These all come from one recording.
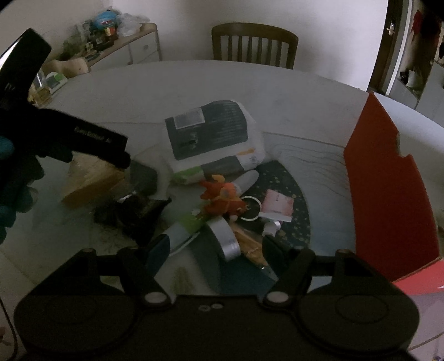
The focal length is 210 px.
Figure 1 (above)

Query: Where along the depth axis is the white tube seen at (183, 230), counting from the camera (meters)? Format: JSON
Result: {"answer_m": 0.186}
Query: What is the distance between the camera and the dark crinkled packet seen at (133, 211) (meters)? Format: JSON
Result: {"answer_m": 0.189}
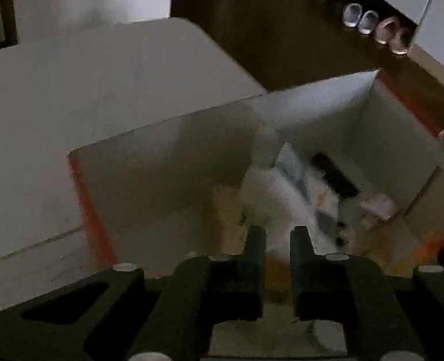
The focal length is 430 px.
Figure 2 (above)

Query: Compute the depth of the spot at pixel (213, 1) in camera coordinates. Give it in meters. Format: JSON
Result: {"answer_m": 2.054}
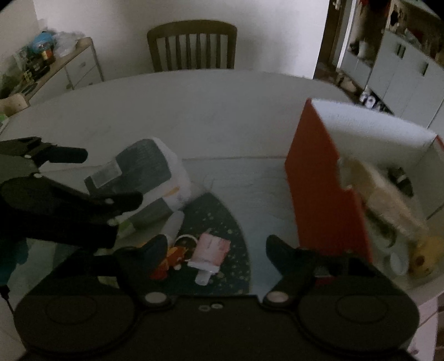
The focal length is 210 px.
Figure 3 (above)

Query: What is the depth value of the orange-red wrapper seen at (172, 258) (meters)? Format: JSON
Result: {"answer_m": 0.193}
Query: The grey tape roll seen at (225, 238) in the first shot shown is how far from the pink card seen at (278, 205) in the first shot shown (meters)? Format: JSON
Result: {"answer_m": 0.061}
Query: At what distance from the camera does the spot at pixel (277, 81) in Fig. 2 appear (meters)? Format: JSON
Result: {"answer_m": 1.716}
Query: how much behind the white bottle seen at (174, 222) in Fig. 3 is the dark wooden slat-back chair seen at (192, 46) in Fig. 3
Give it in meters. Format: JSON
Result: {"answer_m": 0.675}
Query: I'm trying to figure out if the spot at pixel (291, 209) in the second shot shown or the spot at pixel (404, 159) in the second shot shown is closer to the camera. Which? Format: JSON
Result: {"answer": "spot at pixel (291, 209) in the second shot shown"}
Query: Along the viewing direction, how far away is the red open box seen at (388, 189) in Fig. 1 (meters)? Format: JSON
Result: {"answer_m": 0.140}
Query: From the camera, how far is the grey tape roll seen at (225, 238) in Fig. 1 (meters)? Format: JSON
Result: {"answer_m": 0.157}
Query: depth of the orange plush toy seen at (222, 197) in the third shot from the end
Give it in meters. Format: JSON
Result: {"answer_m": 0.184}
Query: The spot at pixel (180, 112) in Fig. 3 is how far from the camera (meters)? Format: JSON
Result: {"answer_m": 0.341}
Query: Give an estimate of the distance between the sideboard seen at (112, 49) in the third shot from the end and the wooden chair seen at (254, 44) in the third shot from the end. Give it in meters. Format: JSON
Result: {"answer_m": 0.718}
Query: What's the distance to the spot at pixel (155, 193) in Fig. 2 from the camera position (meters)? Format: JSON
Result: {"answer_m": 0.341}
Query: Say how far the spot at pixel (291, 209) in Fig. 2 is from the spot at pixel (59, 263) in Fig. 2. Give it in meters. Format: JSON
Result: {"answer_m": 0.201}
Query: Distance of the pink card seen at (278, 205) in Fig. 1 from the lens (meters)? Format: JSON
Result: {"answer_m": 0.185}
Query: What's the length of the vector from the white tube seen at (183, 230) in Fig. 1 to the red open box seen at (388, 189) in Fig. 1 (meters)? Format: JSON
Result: {"answer_m": 0.195}
